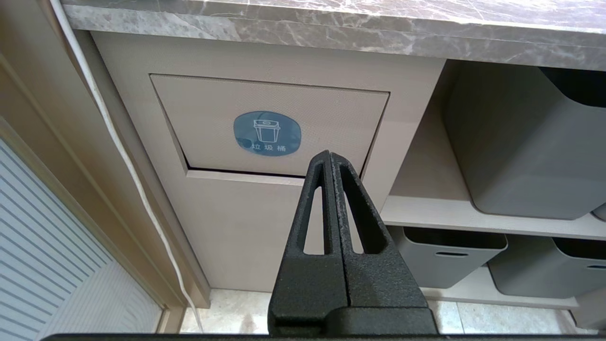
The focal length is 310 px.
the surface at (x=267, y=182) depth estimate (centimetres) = 53.0
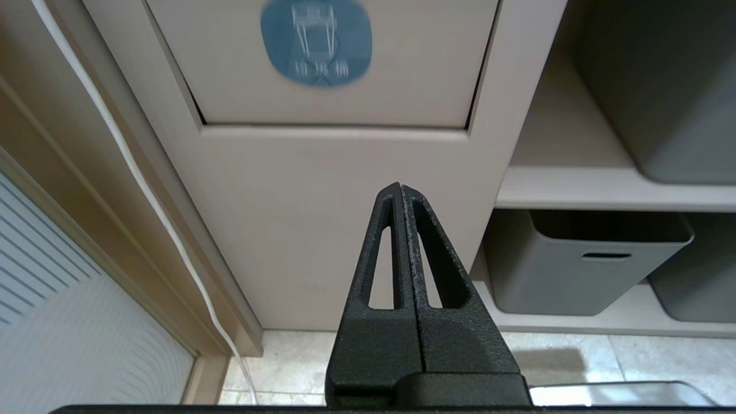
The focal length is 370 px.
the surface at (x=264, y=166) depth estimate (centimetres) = 44.9
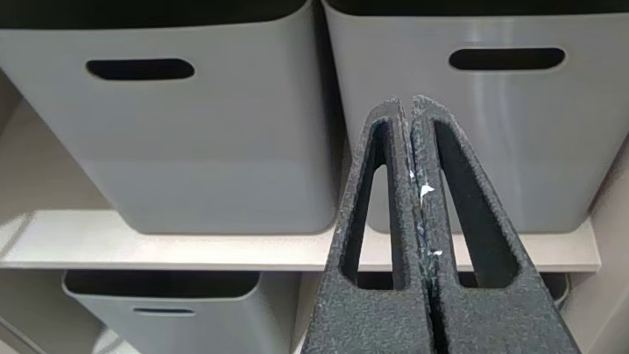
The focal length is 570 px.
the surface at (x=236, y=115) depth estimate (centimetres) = 44.6
